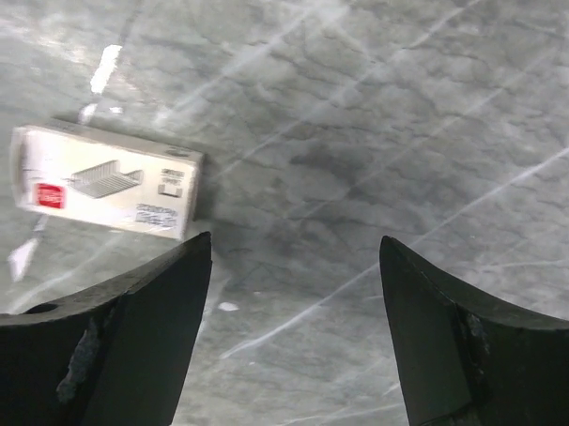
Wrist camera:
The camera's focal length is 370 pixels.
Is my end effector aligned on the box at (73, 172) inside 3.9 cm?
no
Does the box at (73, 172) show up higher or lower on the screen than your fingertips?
higher
